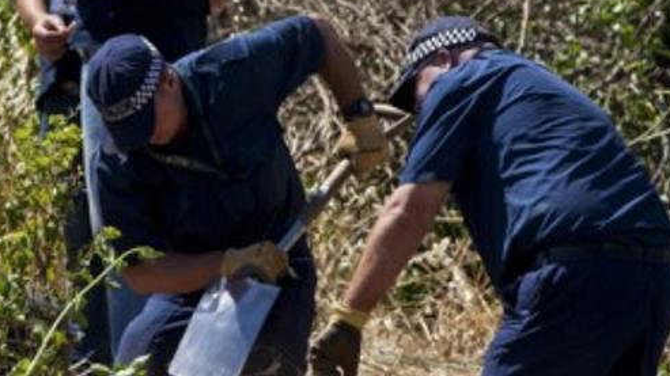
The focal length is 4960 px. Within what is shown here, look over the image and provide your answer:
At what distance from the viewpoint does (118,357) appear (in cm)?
1248

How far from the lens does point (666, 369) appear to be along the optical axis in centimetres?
1401

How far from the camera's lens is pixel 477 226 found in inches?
467

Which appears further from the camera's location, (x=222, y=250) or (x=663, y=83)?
(x=663, y=83)

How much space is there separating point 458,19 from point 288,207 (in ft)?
2.05

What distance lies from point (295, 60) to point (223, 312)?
0.83 metres

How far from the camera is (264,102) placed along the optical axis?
470 inches

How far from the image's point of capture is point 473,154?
11695mm

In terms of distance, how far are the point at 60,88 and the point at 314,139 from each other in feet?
10.7

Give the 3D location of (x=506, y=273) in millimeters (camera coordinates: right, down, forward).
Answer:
(403, 202, 11691)

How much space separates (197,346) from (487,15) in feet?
19.8

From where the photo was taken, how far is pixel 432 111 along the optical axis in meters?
11.6

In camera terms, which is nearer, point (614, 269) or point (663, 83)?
point (614, 269)

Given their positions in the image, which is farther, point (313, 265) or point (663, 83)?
point (663, 83)

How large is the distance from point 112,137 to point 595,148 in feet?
3.71

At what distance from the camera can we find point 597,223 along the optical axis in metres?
11.4

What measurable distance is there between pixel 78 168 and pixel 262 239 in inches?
39.0

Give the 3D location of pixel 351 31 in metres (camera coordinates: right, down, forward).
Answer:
(0.06, -0.55, 17.44)

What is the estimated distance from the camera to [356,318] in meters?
11.7

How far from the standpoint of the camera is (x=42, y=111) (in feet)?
45.2

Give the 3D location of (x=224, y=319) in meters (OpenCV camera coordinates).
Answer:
(-0.26, 0.31, 11.57)
